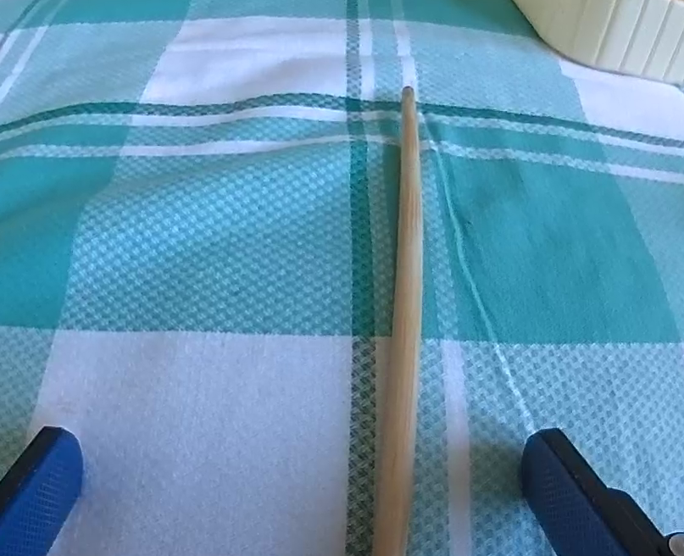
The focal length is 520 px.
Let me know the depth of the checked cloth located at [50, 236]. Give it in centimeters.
Close to 13.8 centimeters.
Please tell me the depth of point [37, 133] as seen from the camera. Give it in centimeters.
About 16.6 centimeters.
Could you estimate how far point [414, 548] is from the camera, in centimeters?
Looks like 9.7 centimeters.
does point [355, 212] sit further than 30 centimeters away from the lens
No.
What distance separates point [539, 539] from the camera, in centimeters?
Around 9.9 centimeters.
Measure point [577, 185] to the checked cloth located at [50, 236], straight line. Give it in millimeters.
I get 170 millimeters.
